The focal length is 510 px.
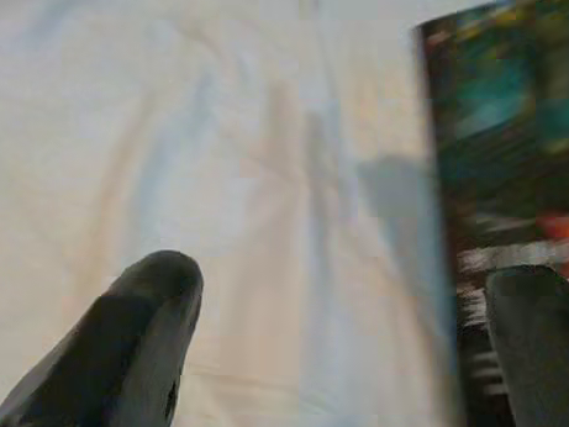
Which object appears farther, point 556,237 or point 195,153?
point 195,153

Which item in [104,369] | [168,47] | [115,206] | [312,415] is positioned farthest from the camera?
[168,47]

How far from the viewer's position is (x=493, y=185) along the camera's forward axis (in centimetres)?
21.2

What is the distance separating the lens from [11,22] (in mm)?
289

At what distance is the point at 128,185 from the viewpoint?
232 mm

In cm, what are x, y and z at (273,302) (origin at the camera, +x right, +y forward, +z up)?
(-0.5, 21.1, -3.8)

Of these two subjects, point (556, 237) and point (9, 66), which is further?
point (9, 66)

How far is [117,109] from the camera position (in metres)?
0.264

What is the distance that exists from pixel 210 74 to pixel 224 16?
7.5 cm

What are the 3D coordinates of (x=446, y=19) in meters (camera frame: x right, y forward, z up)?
(0.078, 0.244, 0.094)

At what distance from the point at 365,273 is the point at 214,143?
0.342 feet

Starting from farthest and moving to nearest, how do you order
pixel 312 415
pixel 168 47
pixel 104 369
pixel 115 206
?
pixel 168 47 > pixel 115 206 > pixel 312 415 > pixel 104 369

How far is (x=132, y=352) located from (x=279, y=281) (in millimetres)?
154

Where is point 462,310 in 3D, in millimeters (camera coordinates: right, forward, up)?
(74, 205, -40)

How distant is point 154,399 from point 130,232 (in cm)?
14.9

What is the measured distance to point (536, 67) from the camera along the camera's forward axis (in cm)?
21.8

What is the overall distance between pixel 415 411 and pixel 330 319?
50 millimetres

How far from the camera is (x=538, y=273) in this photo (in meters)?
0.087

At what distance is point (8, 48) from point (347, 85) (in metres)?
0.201

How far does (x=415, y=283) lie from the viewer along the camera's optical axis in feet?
0.789

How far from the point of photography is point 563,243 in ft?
0.627

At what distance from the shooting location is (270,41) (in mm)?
356
